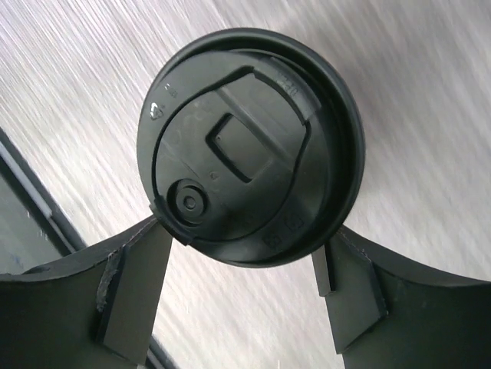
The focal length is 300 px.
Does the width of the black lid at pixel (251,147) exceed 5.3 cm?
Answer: yes
